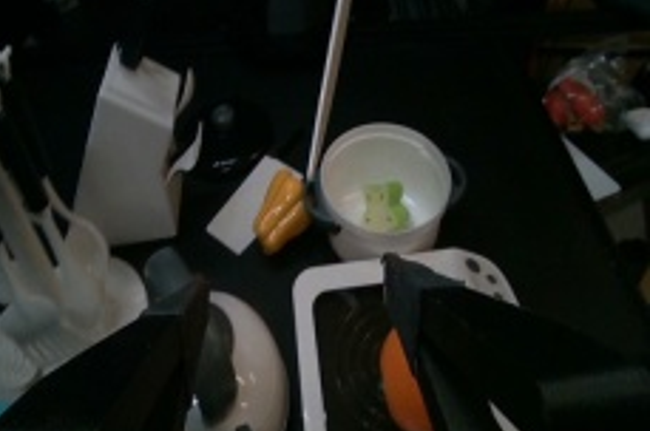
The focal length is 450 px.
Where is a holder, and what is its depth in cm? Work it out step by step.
Location: (134, 137)
Endpoints: (86, 139), (191, 164)
Size in pixels = √((191 − 86)² + (164 − 139)²) = 108 px
Physical size ≈ 10.1 cm
Distance from the camera = focal length × physical size / size in pixels = 450 × 10.1 / 108 = 42.1 cm
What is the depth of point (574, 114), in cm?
94.3
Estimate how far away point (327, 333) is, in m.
0.365
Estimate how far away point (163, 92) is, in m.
0.445
